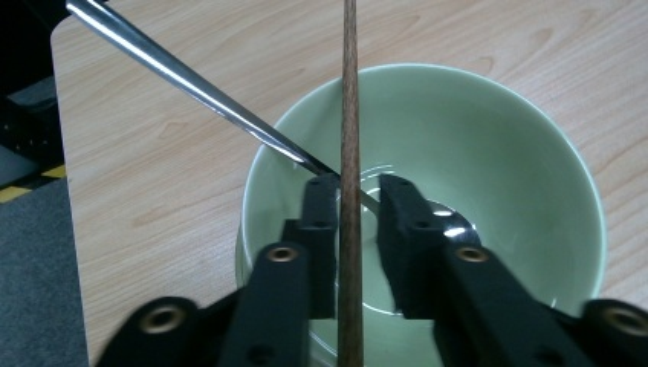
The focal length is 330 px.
### Is the point at (x=81, y=94) farther from the camera than the metal spoon at (x=190, y=80), or is it the other way around?
The point at (x=81, y=94) is more distant.

### checking depth order, the point at (x=112, y=280) or the pale green bowl at (x=495, y=153) nearer the camera?
Looks like the pale green bowl at (x=495, y=153).

### distance camera the point at (x=249, y=45)
Use meters.
That's 0.259 m.

